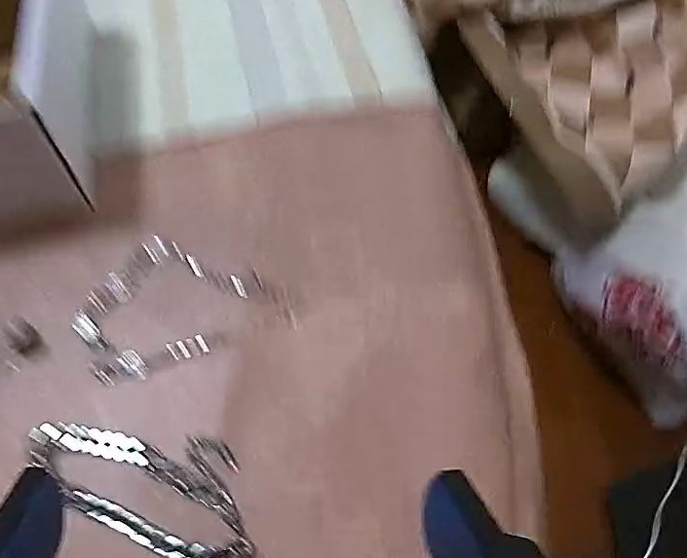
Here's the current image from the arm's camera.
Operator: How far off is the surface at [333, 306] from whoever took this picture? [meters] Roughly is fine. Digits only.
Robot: 0.22
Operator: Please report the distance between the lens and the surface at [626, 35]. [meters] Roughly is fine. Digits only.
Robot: 0.58
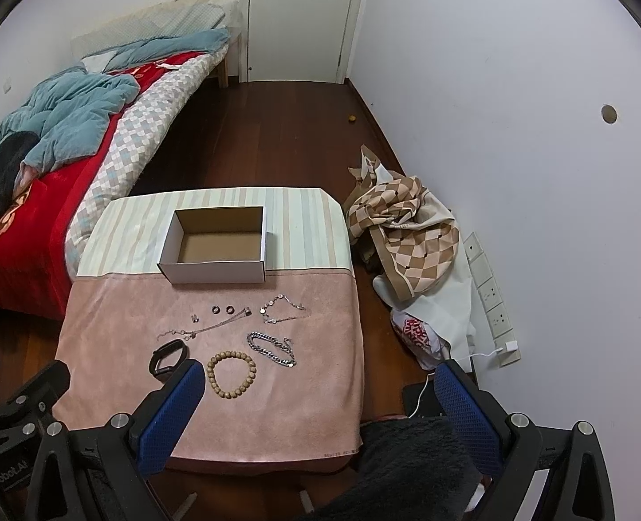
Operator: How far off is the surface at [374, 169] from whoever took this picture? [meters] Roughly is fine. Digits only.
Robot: 1.04
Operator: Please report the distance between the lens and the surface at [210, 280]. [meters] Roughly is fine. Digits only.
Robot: 0.45
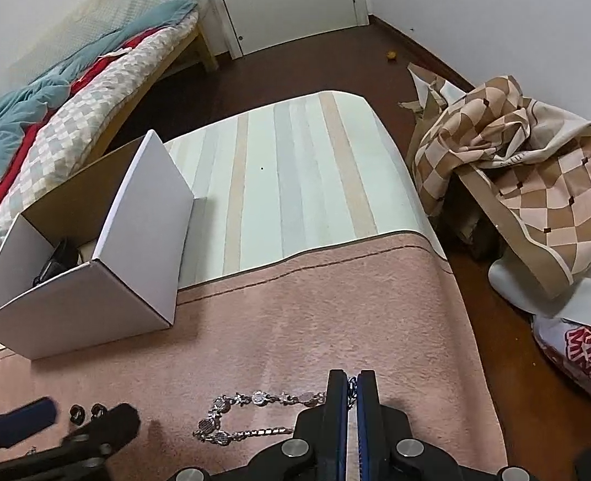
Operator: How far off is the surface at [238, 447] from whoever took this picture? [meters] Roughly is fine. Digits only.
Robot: 0.14
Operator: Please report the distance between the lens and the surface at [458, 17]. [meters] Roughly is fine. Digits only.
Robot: 0.88
